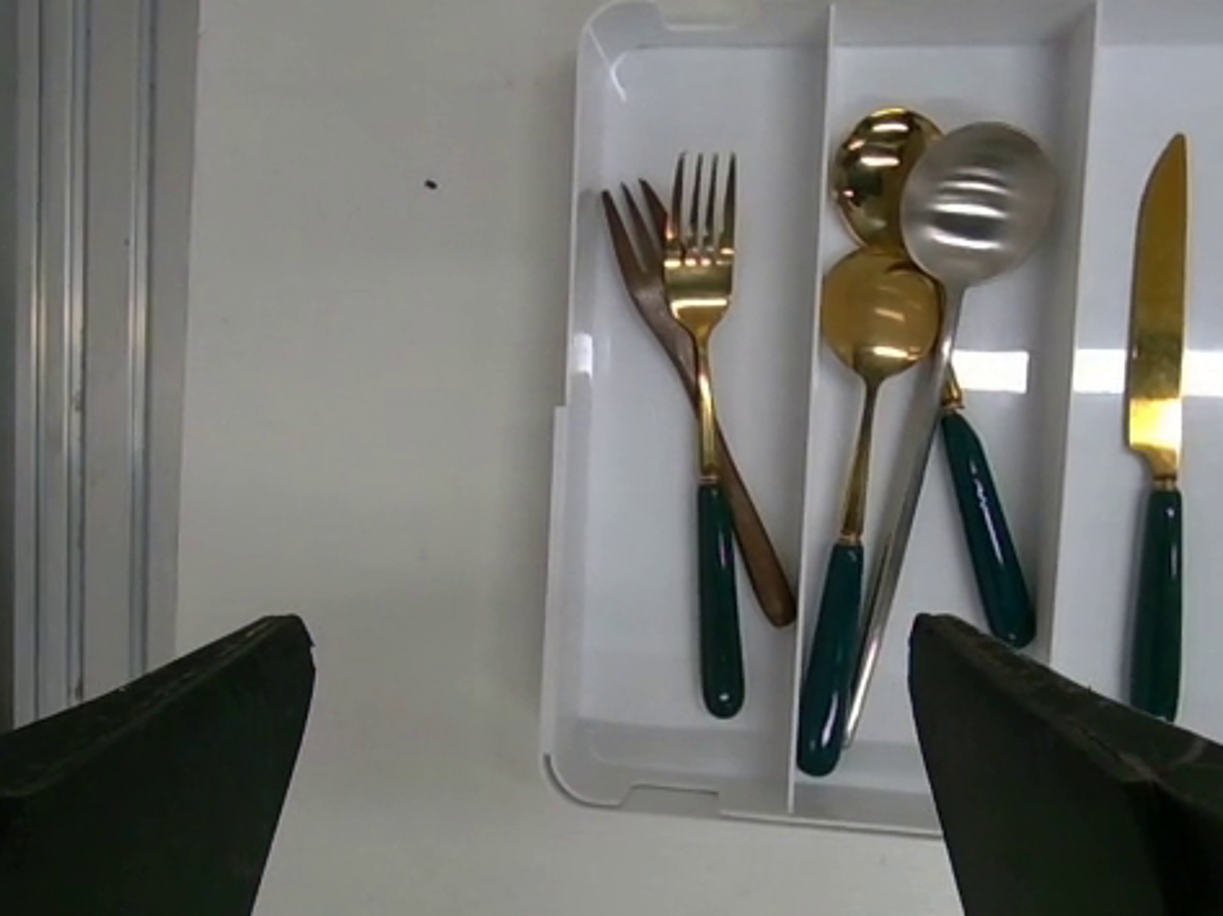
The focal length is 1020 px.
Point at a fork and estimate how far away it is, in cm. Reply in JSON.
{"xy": [699, 234], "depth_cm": 34.9}
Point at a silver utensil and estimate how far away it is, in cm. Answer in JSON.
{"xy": [981, 187], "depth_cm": 31.7}
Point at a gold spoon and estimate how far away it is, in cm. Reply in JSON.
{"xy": [882, 306], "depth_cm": 33.8}
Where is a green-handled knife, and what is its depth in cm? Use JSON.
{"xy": [1164, 213], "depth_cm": 33.1}
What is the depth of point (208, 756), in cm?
11.8
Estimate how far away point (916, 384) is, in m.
0.344
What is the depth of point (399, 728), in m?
0.390
